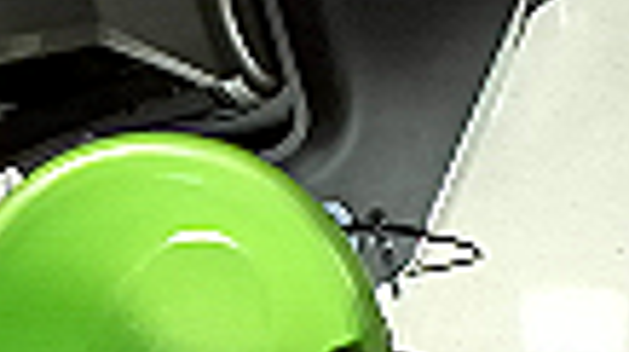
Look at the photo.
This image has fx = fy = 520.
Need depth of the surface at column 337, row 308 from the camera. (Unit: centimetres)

15.8

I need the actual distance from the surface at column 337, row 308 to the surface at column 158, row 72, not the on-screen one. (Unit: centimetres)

23.0

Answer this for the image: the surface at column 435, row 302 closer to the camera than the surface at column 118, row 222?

No.

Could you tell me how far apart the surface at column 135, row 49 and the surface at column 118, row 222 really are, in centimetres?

13.9

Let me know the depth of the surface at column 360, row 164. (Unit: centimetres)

39.7

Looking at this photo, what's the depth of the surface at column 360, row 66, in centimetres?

38.1

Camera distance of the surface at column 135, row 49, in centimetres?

27.8

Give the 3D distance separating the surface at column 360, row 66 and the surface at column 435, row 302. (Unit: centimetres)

50.9

